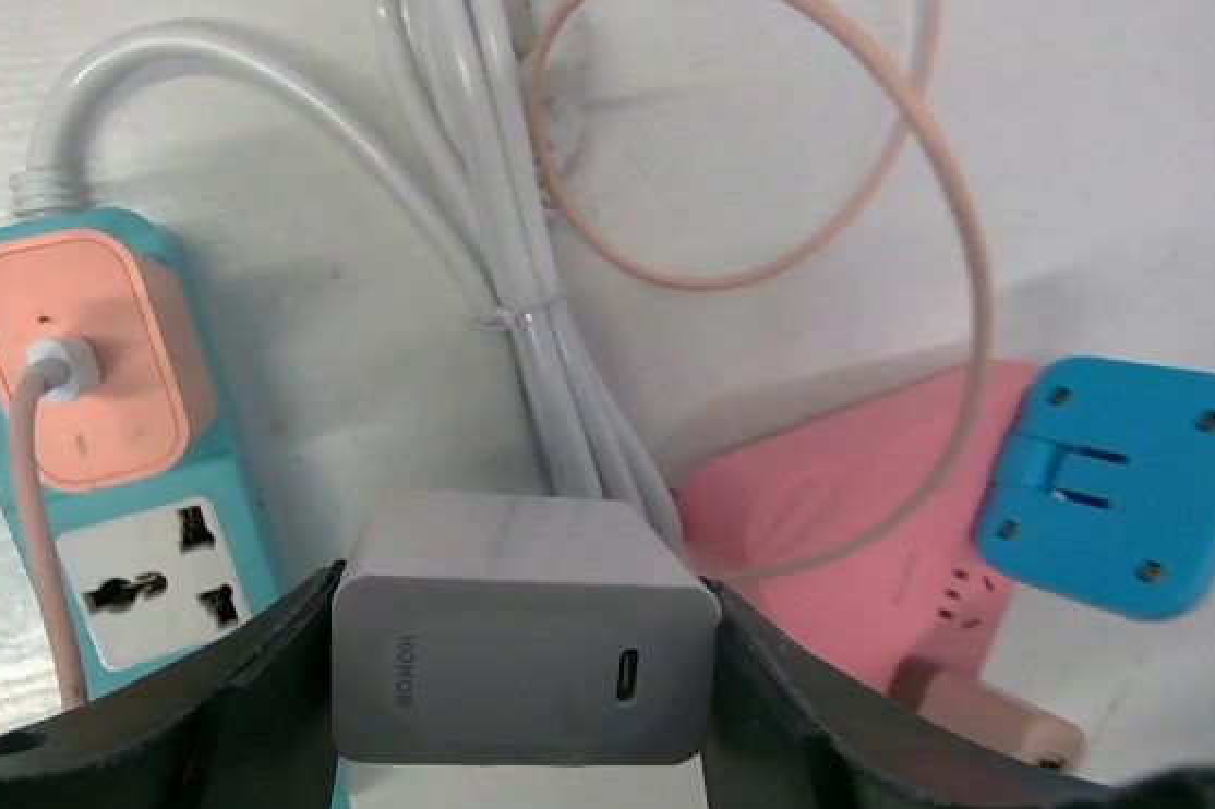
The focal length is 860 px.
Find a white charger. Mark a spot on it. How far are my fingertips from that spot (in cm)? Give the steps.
Where the fingertips would meet: pixel (530, 595), depth ≈ 14.9 cm
White charger: pixel (515, 629), depth ≈ 11.6 cm
Forward = object depth - fingertip depth = 11.6 - 14.9 = -3.3 cm
Right of the fingertips ≈ -0.1 cm
Down from the fingertips ≈ 0.1 cm
Total distance = √(forward² + right² + down²) = √((-3.3)² + (-0.1)² + 0.1²) = 3.3 cm
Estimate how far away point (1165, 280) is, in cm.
30.0
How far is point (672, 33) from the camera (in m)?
0.234
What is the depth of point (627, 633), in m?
0.119
